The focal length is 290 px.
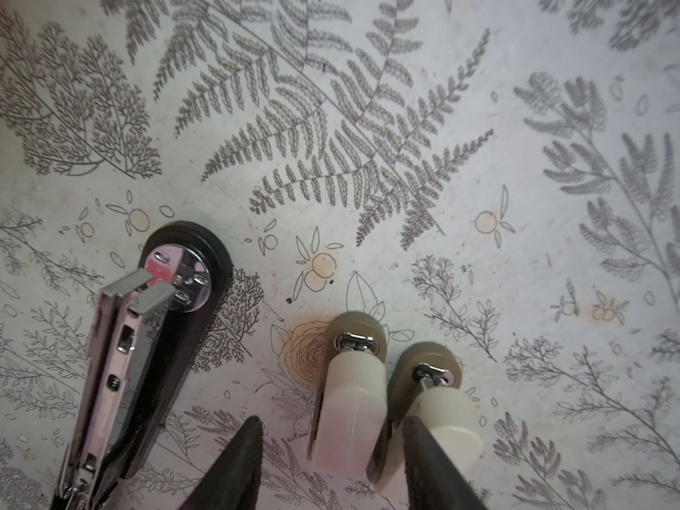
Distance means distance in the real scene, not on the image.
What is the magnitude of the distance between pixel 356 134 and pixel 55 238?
0.140m

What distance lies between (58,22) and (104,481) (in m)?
0.186

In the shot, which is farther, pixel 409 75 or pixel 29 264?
pixel 29 264

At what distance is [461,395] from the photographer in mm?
103

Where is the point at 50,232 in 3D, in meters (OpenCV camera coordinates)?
(-0.130, -0.009, 0.126)

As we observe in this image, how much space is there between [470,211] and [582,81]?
0.050m

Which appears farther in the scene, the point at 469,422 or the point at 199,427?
the point at 199,427

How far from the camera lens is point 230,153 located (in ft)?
0.366

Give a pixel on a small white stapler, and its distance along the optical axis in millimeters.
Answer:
(351,410), 94 millimeters

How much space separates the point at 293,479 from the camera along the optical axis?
162 mm

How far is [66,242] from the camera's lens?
127 mm

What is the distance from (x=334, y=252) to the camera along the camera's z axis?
4.75 inches

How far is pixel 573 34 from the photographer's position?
0.096 metres

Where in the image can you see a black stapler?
(146, 353)

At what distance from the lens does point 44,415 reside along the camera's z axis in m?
0.160

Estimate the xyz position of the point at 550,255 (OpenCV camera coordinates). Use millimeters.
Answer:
(84, 1, 116)

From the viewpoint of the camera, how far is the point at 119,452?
0.133 meters

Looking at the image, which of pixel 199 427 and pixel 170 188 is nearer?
pixel 170 188

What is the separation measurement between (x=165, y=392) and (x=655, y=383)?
9.03 inches
